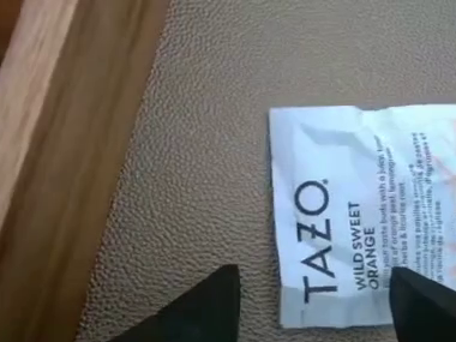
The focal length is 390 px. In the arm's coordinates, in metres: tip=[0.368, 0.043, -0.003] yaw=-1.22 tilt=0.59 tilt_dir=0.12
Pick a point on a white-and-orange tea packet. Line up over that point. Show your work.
White-and-orange tea packet: at (405, 209)
Going straight down, the gripper lands at: (317, 287)
Error right in the image ≈ 0.027 m
Error up in the image ≈ 0.023 m
Image right, in the arm's axes = (cos(yaw), sin(yaw)) = (cos(-1.22), sin(-1.22)) = (0.344, -0.939)
Image up, in the arm's axes = (-sin(yaw), cos(yaw)) = (0.939, 0.344)
Move = error right × image right + error up × image up = 0.027 × (0.344, -0.939) + 0.023 × (0.939, 0.344) = (0.031, -0.017) m
Target = tip + move = (0.368, 0.043) + (0.031, -0.017) = (0.399, 0.026) m
Distance to move = √(0.031² + (-0.017)²) = 0.035 m
Lined up before the move (within 0.02 m)? 0.035 ≥ 0.02, so no
